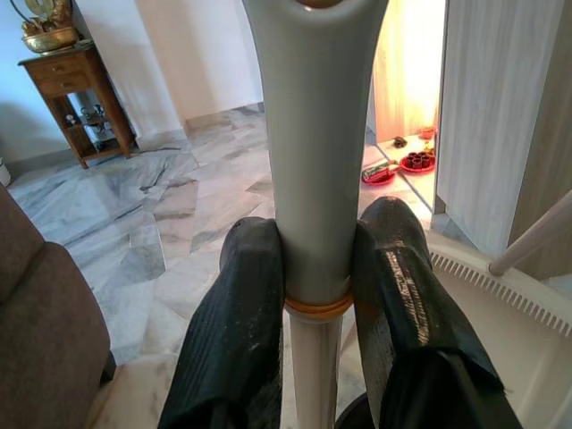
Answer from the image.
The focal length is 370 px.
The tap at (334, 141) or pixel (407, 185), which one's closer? No tap in view, so I can't say.
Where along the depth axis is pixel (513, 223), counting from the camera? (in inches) 33.7 inches.
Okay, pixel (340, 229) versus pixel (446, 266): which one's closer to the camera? Pixel (340, 229).
